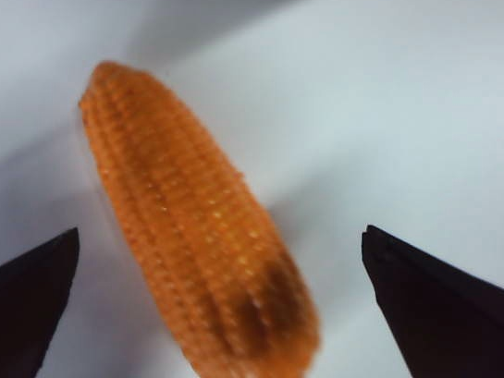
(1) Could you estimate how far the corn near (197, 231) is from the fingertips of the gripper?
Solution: 13 mm
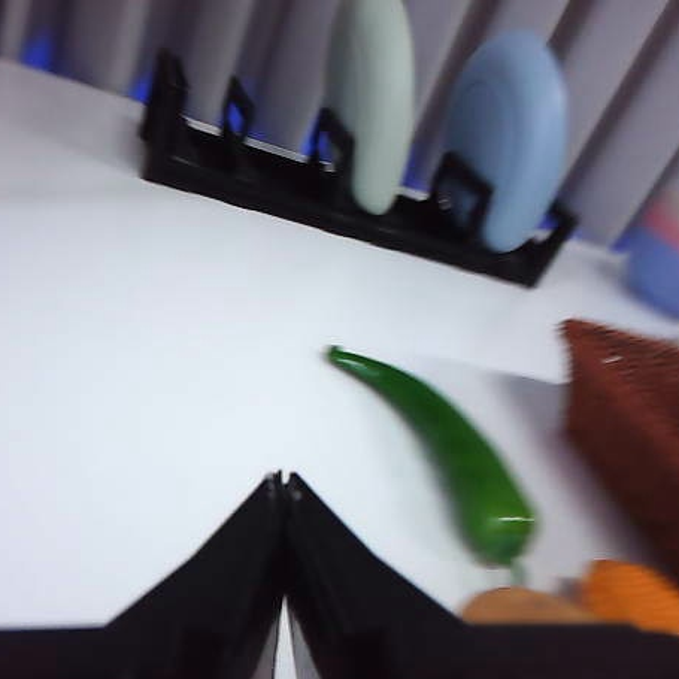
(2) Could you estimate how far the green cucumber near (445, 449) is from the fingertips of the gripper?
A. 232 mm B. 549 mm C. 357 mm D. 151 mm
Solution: A
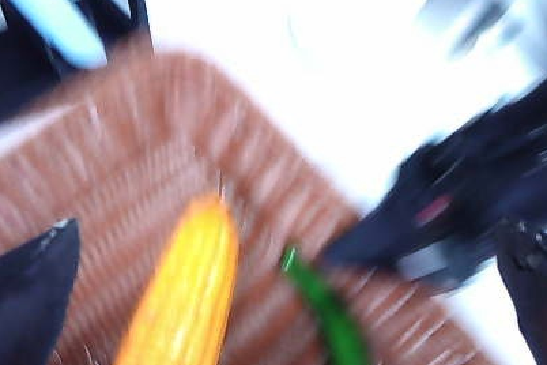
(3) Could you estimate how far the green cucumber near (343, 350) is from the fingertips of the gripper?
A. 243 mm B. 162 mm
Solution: A
